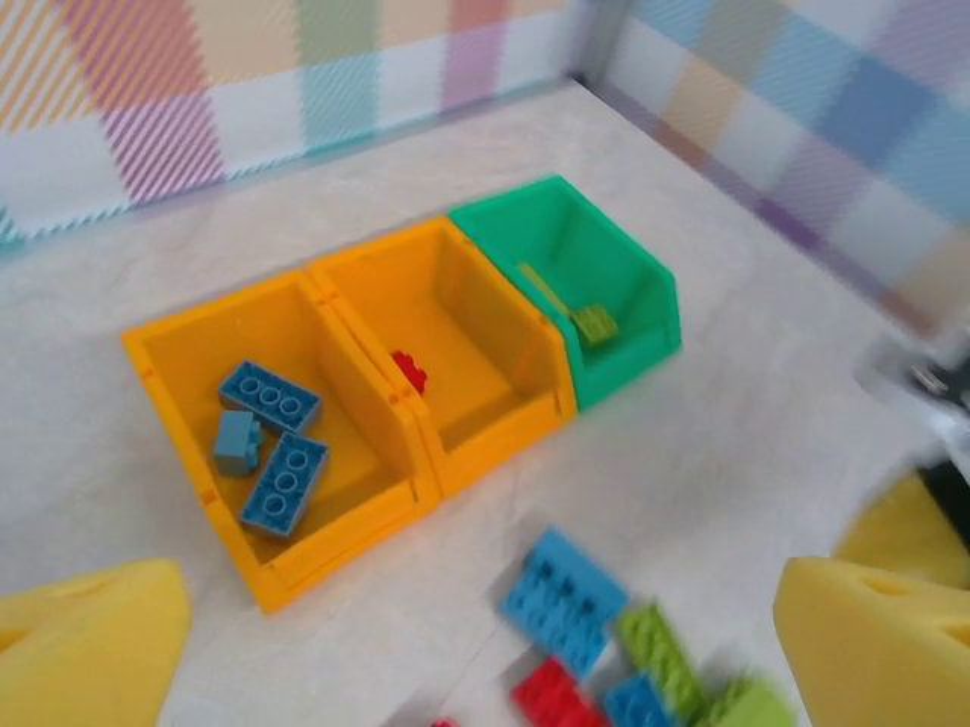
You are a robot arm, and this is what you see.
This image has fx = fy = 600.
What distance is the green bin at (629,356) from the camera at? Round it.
Approx. 46 cm
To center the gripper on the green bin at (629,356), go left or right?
Right
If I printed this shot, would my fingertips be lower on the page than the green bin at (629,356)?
Yes
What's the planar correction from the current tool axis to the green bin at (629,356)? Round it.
Right: 12 cm, down: 12 cm
